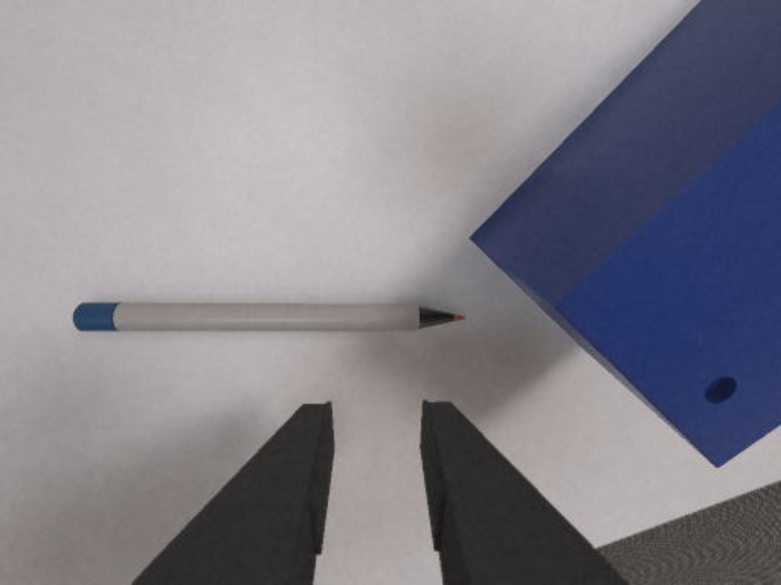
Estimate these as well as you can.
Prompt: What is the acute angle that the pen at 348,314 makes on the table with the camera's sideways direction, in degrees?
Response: 2°.

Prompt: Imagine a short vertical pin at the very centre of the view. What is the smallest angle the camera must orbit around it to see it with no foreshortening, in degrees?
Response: 69°.

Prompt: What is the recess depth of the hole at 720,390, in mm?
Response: 4 millimetres.

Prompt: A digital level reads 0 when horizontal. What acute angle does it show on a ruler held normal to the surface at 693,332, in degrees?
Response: 90°.

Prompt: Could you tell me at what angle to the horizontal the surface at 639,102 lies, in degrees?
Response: 90°.

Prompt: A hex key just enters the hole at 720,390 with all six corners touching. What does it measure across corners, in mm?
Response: 7 millimetres.

